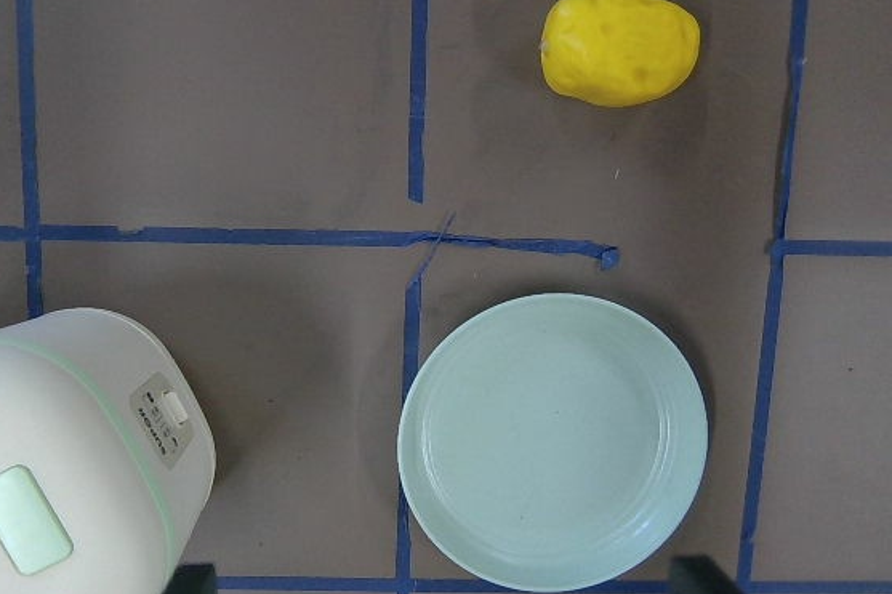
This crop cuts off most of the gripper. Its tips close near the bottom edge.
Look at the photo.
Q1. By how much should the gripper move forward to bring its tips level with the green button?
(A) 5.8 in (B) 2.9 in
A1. A

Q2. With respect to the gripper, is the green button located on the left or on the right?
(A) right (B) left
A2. B

